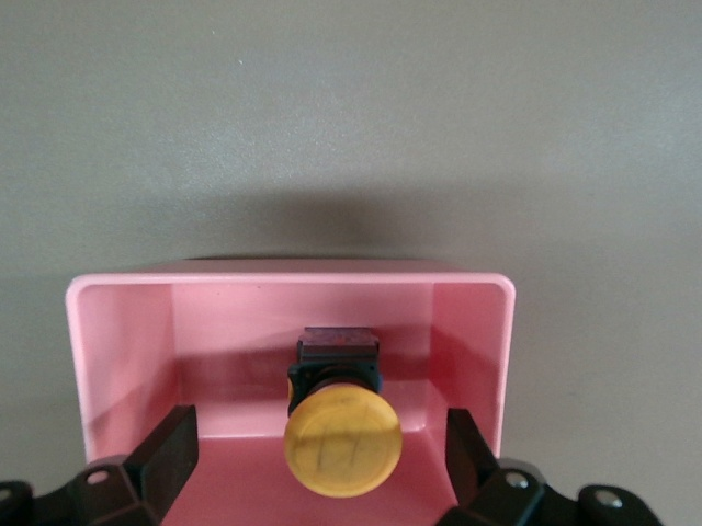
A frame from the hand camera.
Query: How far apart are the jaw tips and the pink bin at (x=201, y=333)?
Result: 3.2 inches
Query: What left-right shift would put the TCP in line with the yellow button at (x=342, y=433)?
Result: 0.3 inches right
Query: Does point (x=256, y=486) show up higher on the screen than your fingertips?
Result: no
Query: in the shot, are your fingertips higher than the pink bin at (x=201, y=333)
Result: no
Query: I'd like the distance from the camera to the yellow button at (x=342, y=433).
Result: 5.3 inches
